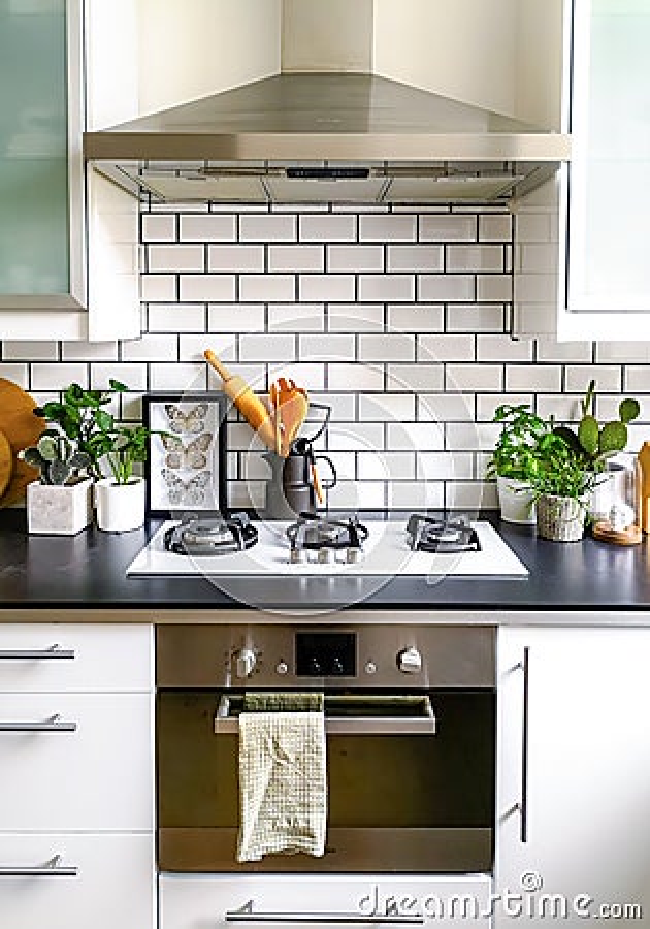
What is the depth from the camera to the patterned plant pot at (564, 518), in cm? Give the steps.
Opposite edges: (536, 518), (586, 518)
Physical span across the view ≈ 10.6 cm
Span in pixels = 586 - 536 = 50 px
Focal length ≈ 1160 px
Distance = focal length × physical span / span in pixels = 1160 × 10.6 / 50 = 245.9 cm
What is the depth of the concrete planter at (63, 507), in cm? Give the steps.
Opposite edges: (26, 507), (92, 507)
Physical span across the view ≈ 14.2 cm
Span in pixels = 92 - 26 = 66 px
Distance = focal length × physical span / span in pixels = 1160 × 14.2 / 66 = 249.6 cm
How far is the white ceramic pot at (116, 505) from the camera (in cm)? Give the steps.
Opposite edges: (112, 477), (112, 533)
Physical span across the view ≈ 12.3 cm
Span in pixels = 533 - 477 = 56 px
Distance = focal length × physical span / span in pixels = 1160 × 12.3 / 56 = 254.8 cm
